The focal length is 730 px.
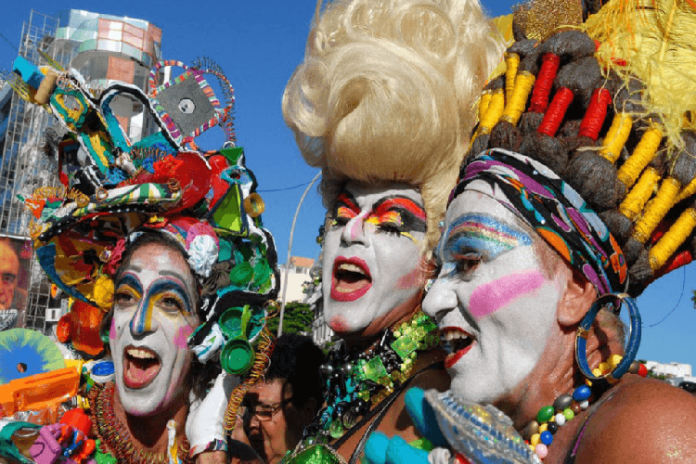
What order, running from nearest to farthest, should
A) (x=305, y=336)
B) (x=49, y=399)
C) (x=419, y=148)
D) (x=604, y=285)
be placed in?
(x=604, y=285) < (x=419, y=148) < (x=49, y=399) < (x=305, y=336)

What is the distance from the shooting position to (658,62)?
7.55 ft

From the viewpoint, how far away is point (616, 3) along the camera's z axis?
252 cm

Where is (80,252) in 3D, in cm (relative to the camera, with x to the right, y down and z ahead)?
(-144, 11, 391)

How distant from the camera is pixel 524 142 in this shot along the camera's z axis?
2.25m

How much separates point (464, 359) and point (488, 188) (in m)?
0.51

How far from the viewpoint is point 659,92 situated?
225 centimetres

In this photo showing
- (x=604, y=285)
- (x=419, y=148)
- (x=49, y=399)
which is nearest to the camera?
(x=604, y=285)

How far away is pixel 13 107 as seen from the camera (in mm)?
27781

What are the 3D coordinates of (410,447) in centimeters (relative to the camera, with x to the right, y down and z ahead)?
(18, 63, 212)

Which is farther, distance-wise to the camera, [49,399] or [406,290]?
[49,399]

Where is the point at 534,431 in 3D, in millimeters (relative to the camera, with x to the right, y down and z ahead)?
(520, 559, 2031)

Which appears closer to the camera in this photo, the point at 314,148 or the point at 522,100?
the point at 522,100

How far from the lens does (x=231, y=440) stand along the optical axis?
3.64 metres

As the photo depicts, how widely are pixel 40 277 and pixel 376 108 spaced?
2839 millimetres

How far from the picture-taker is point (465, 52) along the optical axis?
3.15 m

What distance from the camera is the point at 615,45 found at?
2.41 metres

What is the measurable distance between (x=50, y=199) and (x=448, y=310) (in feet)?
8.28

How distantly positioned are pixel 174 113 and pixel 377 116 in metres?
1.53

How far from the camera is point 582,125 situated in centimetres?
226

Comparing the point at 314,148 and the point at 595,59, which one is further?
the point at 314,148

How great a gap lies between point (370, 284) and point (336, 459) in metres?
0.80

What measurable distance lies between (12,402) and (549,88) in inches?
123
